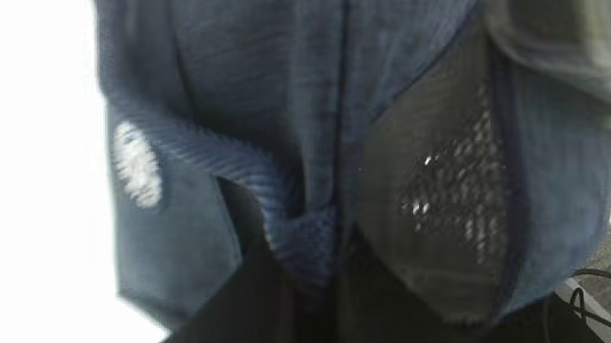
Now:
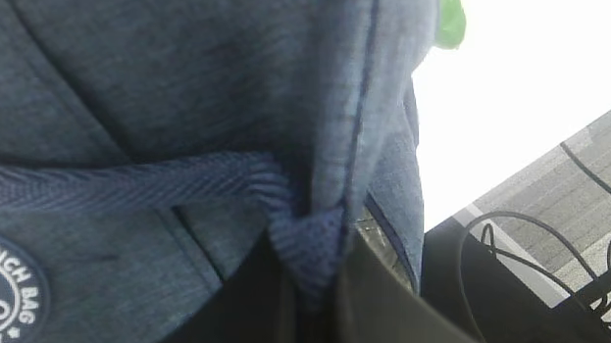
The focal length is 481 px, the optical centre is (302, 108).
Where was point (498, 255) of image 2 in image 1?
[587, 318]
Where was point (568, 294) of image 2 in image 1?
out of view
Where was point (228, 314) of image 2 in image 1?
on the gripper
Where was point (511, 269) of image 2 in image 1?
[602, 336]
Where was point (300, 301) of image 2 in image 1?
on the gripper
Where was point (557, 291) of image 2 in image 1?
out of view
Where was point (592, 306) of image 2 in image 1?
out of view
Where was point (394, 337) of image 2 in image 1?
on the gripper
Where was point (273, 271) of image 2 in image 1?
on the gripper
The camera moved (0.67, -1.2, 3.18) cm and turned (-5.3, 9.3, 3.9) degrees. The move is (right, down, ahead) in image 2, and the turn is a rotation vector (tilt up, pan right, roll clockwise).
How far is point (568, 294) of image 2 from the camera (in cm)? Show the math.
In image 1: out of view, so can't triangulate
Depth by eye ≈ 56.9 cm
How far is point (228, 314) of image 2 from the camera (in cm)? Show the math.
In image 1: it moves with the camera, so can't triangulate
Depth by eye ≈ 7.2 cm
